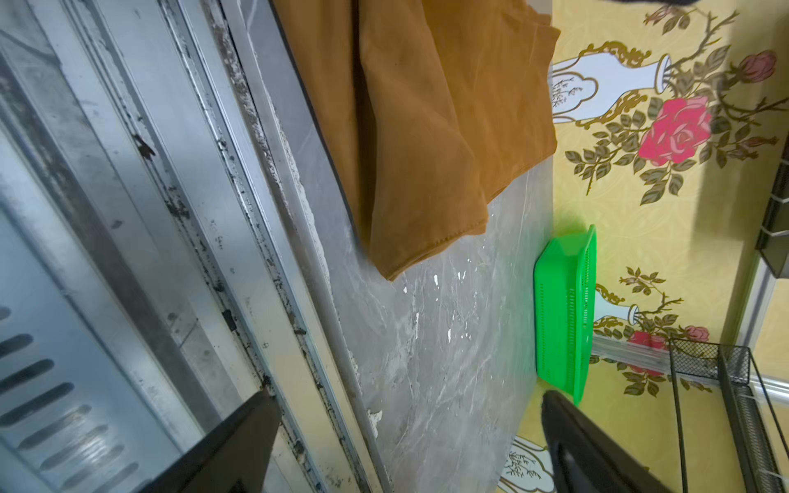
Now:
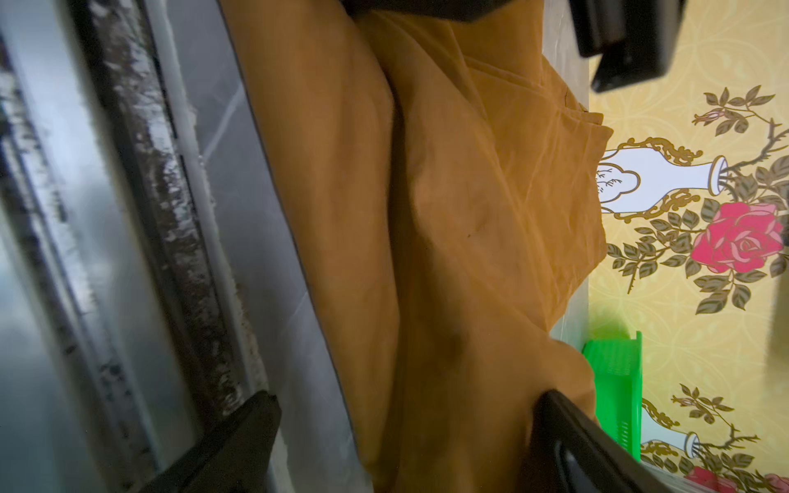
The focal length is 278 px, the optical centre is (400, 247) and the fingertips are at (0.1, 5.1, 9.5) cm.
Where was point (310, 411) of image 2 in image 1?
[324, 201]
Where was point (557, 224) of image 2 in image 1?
[504, 115]
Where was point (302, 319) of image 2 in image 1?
[313, 140]
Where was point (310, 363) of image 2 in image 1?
[320, 170]
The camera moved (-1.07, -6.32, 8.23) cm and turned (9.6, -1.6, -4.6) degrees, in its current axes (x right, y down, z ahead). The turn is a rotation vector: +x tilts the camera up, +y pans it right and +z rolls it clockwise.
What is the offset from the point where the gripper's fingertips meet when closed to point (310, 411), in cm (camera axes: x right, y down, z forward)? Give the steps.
In image 1: (324, 201)
Lens distortion: small, but non-square pixels can throw off triangulation
Depth ≈ 11.0 cm
Right of the camera ≈ -3.6 cm
Down from the camera ≈ 6.1 cm
From the fingertips = (right, down, depth) − fingertips = (-3.6, 6.1, 11.0) − (0.1, 5.1, 9.5) = (-3.7, 1.0, 1.5) cm
Would the fingertips close on that exact spot? maybe
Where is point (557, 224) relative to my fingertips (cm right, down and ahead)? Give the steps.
In image 1: (504, 115)
Lens distortion: small, but non-square pixels can throw off triangulation
Depth ≈ 28.2 cm
Right of the camera = (x − centre x) × depth / focal length = (557 − 400) × 28.2 / 278 = 15.9 cm
Down from the camera = (y − centre y) × depth / focal length = (224 − 247) × 28.2 / 278 = -2.3 cm
From the fingertips = (right, down, depth) − fingertips = (15.9, -2.3, 28.2) − (0.1, 5.1, 9.5) = (15.8, -7.4, 18.7) cm
Would the fingertips close on that exact spot? no
